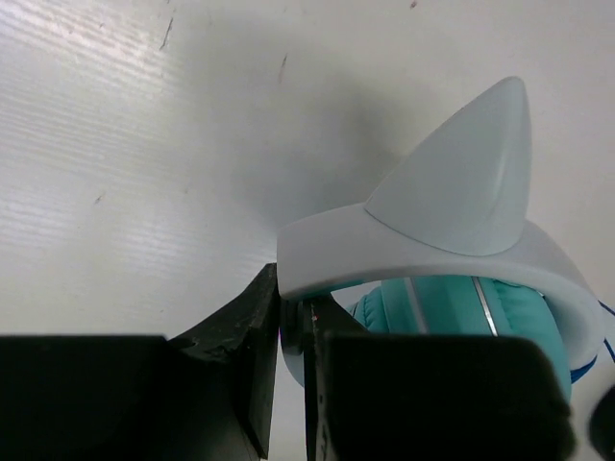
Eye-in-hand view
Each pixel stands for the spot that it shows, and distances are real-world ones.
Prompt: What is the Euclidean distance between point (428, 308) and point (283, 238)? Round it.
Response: Approx. 0.05 m.

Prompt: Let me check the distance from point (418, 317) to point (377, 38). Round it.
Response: Approx. 0.18 m.

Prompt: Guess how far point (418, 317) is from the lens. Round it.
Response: Approx. 0.13 m.

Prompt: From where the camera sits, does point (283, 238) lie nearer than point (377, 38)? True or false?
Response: True.

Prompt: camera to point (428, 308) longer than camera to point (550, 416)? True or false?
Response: True.

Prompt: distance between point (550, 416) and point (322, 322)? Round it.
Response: Approx. 0.06 m.

